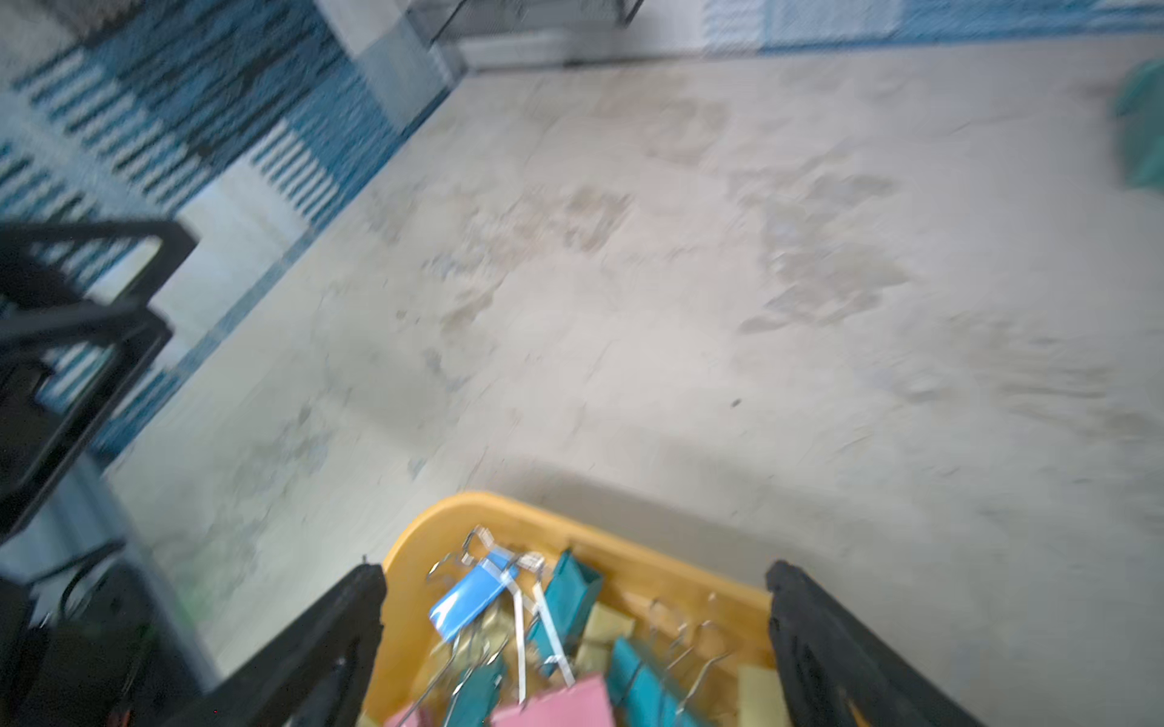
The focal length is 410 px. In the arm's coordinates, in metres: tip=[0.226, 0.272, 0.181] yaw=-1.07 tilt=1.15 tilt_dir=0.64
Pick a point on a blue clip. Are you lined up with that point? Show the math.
Blue clip: at (468, 597)
Where the gripper would land if it went straight down: (664, 656)
Offset right in the image ≈ -0.105 m
Offset up in the image ≈ 0.025 m
Image right, in the arm's axes = (cos(yaw), sin(yaw)) = (cos(-1.07), sin(-1.07)) = (0.480, -0.877)
Image up, in the arm's axes = (-sin(yaw), cos(yaw)) = (0.877, 0.480)
Move = offset right · image right + offset up · image up = -0.105 · (0.480, -0.877) + 0.025 · (0.877, 0.480) = (-0.028, 0.104) m
New position = tip + move = (0.226, 0.272) + (-0.028, 0.104) = (0.198, 0.376) m
Length of the move = √((-0.028)² + 0.104²) = 0.108 m
Lined up (within 0.02 m)? 0.108 ≥ 0.02, so no
